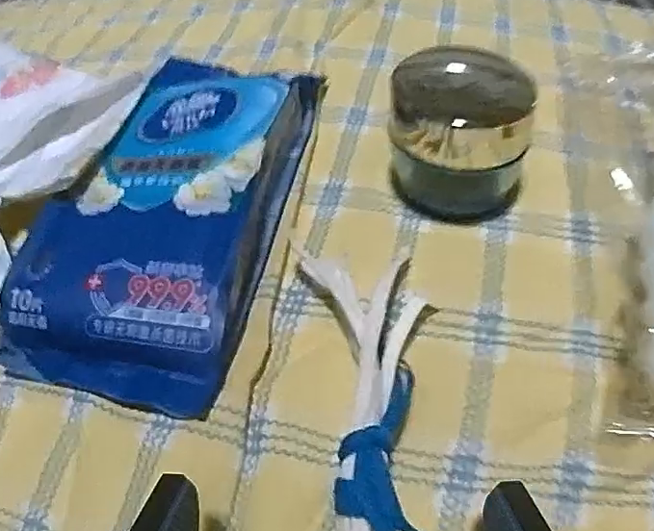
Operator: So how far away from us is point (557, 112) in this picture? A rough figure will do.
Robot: 23 cm
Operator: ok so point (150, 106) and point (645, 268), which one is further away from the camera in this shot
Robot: Point (150, 106)
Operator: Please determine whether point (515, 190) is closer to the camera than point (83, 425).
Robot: No
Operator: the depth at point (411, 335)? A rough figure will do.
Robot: 17 cm
